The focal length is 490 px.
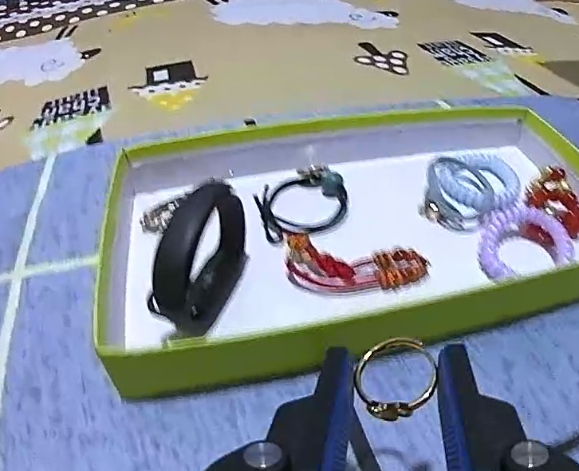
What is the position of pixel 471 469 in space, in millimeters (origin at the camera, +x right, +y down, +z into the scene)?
(29, 40, 73)

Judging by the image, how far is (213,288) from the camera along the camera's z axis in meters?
0.227

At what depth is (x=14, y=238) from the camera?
0.905ft

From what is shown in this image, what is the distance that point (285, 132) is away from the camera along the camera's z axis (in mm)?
300

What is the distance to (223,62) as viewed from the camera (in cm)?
66.1

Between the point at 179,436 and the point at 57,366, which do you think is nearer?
the point at 179,436

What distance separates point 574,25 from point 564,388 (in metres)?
1.010

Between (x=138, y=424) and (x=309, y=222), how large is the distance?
0.469 ft

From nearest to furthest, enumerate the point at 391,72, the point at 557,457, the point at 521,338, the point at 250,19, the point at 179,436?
the point at 557,457 < the point at 179,436 < the point at 521,338 < the point at 391,72 < the point at 250,19

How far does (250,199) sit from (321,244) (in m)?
0.058

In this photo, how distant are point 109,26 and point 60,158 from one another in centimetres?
62.4

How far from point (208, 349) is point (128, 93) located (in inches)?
19.56

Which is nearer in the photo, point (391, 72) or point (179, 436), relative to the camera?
point (179, 436)

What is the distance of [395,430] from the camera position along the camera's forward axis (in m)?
0.177

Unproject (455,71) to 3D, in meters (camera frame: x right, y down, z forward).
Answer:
(0.221, -0.227, 0.620)

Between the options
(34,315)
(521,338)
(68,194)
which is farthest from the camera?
(68,194)

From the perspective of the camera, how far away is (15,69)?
708 mm

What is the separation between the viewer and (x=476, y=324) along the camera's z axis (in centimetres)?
20.7

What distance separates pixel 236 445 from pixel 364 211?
154 mm

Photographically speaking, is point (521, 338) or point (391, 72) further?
point (391, 72)

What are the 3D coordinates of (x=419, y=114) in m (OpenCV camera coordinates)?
(0.084, -0.080, 0.310)

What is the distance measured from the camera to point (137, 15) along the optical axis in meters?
0.880

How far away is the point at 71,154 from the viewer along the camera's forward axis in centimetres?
34.4
